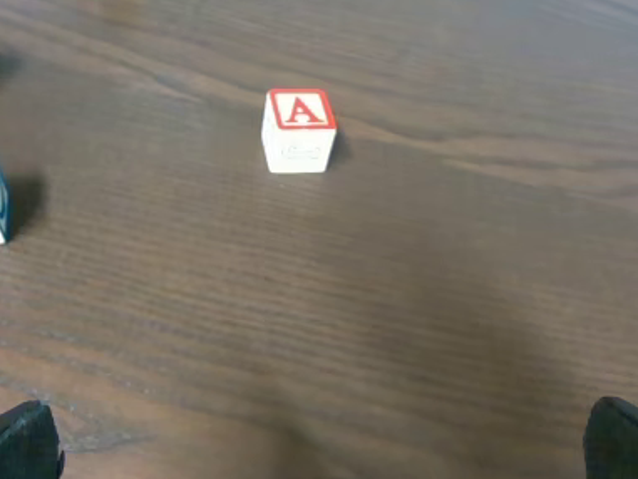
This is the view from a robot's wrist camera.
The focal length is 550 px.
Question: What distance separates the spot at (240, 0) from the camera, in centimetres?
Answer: The spot at (240, 0) sits about 36.4 cm away.

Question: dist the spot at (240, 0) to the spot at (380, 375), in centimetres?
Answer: Straight line: 27.0 cm.

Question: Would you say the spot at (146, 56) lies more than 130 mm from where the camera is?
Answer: yes

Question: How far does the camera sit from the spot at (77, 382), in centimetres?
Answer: Its depth is about 19.8 cm.

